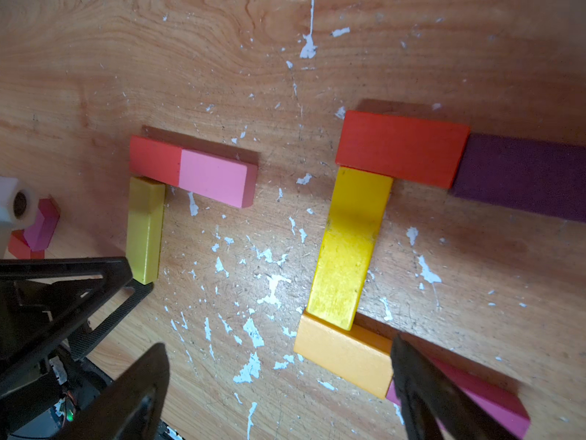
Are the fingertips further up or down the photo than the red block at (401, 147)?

down

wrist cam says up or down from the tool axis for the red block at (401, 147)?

up

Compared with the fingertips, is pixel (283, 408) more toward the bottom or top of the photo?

bottom

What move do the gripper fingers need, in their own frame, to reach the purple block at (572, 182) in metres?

right 0.122; up 0.053; forward 0.036

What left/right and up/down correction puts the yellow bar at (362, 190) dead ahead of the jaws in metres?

right 0.045; up 0.038

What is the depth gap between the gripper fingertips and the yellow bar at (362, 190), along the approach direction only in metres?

0.068

